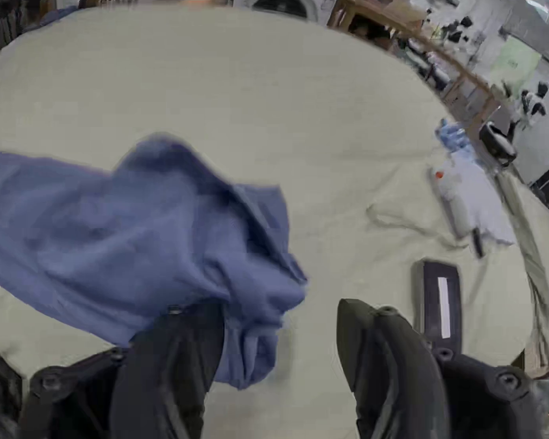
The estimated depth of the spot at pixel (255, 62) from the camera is 0.346 meters.
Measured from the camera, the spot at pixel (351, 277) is 0.196 meters away.
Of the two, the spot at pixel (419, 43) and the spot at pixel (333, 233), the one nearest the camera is the spot at pixel (333, 233).
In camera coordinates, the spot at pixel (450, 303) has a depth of 0.199 meters.
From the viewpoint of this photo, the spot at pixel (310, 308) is 0.176 meters away.
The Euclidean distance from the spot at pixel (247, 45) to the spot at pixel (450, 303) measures 0.579 meters.
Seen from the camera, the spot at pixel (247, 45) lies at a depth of 0.387 meters.
